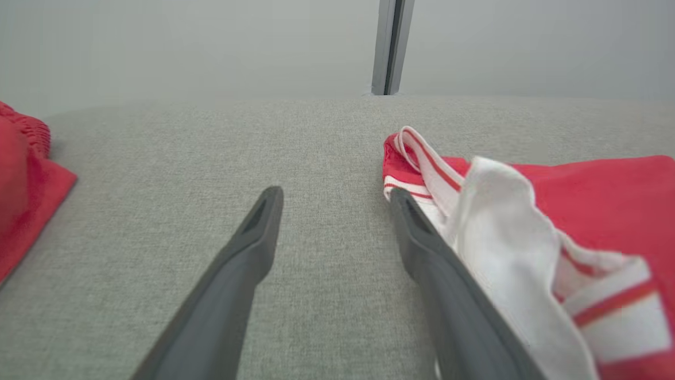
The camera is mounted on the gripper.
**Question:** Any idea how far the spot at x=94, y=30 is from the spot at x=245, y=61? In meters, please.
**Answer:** 0.293 meters

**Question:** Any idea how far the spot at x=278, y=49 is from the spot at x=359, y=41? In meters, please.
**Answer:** 0.164 meters

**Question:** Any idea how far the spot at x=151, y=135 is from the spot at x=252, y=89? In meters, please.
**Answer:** 0.379 meters

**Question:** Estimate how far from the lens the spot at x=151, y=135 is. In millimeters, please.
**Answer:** 272 millimeters

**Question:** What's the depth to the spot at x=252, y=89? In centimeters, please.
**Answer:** 61.1 centimeters

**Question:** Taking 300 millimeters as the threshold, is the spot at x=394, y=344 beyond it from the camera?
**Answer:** no

